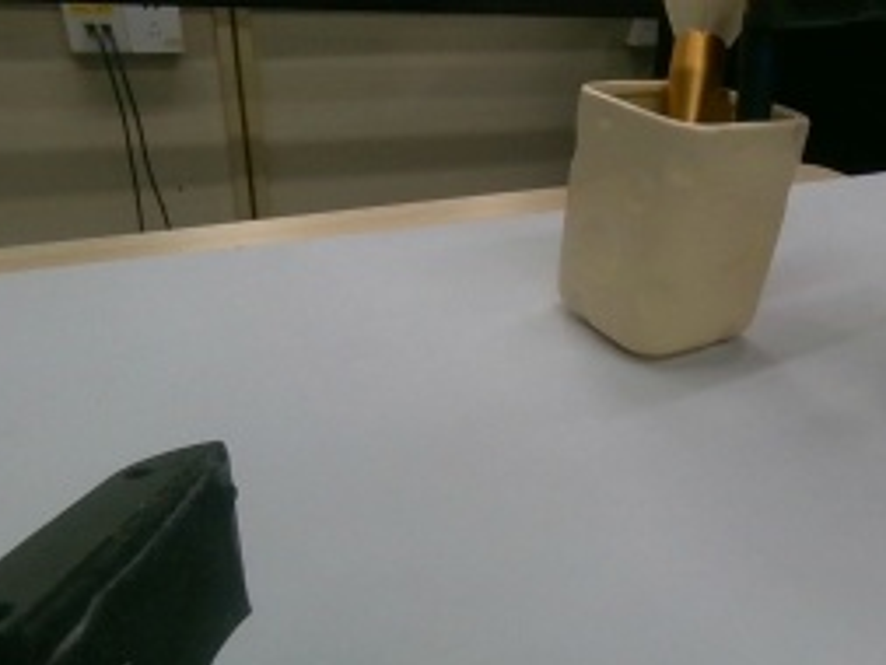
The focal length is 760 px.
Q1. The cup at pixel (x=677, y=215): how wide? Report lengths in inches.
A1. 3.7

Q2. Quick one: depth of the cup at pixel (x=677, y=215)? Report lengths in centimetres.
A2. 31.2

